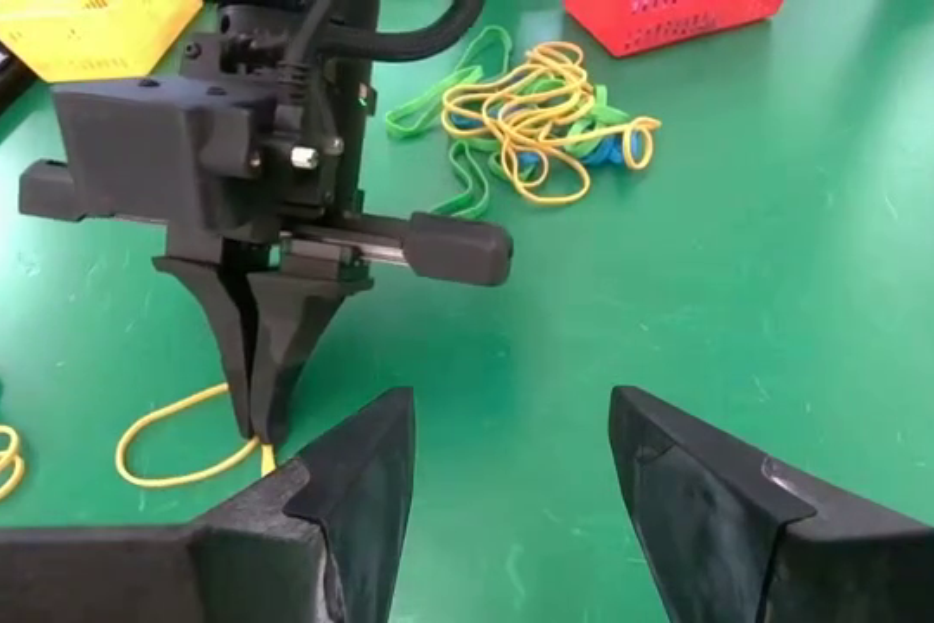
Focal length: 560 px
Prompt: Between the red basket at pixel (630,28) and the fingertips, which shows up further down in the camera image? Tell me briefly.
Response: The fingertips are further down in the camera image.

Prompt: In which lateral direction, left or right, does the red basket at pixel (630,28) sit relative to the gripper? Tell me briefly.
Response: Right, that's it.

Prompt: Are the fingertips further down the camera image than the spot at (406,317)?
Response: Yes.

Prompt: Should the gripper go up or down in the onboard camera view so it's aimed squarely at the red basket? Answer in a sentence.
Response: Move up in the image.

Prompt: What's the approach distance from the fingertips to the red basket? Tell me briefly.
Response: Still 0.308 metres.

